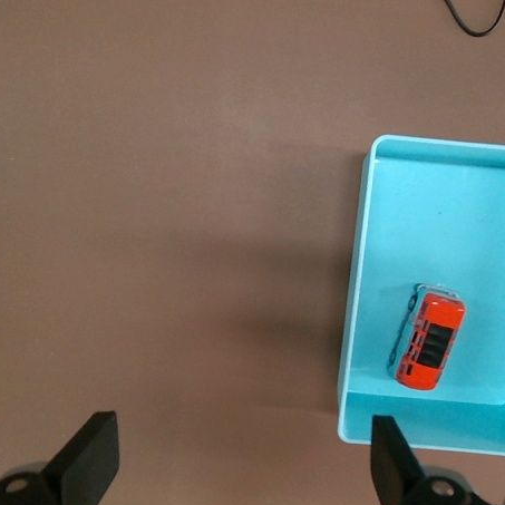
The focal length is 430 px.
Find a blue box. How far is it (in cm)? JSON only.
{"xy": [503, 225], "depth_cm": 51.0}
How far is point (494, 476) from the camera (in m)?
0.57
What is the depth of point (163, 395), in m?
0.57
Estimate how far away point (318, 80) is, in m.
0.49
